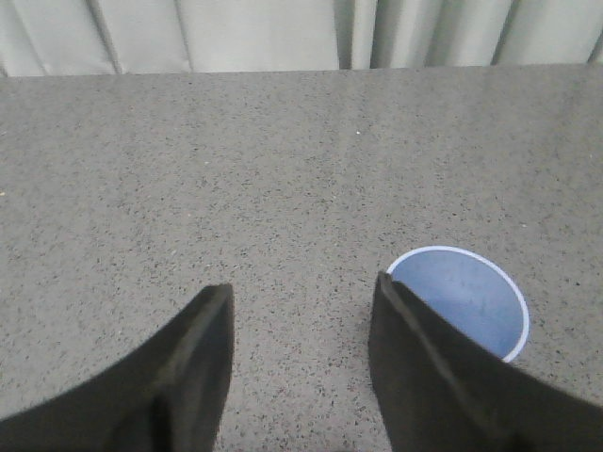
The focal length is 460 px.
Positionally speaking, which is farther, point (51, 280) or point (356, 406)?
point (51, 280)

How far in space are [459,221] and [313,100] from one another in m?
0.24

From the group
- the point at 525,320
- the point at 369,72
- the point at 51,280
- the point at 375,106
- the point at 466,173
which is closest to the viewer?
the point at 525,320

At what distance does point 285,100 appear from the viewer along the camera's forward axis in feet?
1.87

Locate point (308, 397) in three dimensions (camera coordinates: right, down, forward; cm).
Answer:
(0.4, 13.3, 32.1)

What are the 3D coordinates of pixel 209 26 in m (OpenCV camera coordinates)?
(-0.115, -0.222, 0.578)

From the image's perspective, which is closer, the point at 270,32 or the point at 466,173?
the point at 466,173

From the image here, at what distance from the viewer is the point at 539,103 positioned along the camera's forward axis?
0.57m

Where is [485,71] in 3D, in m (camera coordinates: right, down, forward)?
(0.246, -0.180, 0.625)

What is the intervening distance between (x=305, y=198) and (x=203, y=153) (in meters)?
0.13

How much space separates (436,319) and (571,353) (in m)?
0.32

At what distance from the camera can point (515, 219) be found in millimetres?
439

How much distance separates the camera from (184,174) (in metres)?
0.47

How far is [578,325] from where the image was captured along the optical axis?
36.2 cm

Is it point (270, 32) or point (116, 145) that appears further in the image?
point (270, 32)

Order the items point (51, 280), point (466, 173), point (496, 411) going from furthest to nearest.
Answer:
point (466, 173) → point (51, 280) → point (496, 411)

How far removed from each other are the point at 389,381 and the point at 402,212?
1.158 ft

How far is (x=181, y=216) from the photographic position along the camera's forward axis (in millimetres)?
435

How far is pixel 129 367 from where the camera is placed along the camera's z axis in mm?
76

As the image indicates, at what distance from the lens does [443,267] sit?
0.29 meters

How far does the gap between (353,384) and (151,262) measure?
0.20m

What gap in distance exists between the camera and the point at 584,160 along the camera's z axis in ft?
1.64

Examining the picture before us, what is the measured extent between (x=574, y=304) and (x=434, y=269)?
6.49 inches
